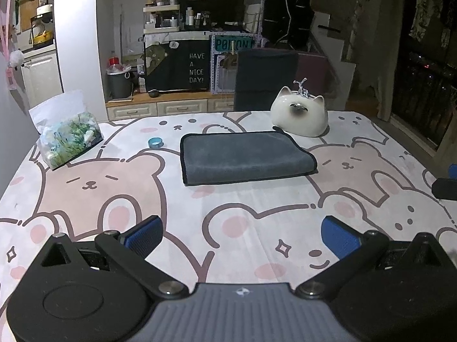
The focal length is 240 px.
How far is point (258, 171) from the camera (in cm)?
50.9
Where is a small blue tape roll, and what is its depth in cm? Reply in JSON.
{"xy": [154, 142], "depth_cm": 58.7}
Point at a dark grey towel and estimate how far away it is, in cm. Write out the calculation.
Location: (211, 158)
Edge pixels: (181, 160), (307, 152)
Size in the image = √((307 − 181)² + (160 − 152)²) = 126 px
True size ≈ 29.9 cm
Depth = focal length × true size ÷ size in the image = 240 × 29.9 ÷ 126 = 57.0 cm
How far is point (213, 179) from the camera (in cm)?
48.6
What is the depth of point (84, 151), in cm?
54.3
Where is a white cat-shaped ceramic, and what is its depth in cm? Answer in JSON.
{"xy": [300, 115], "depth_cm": 65.5}
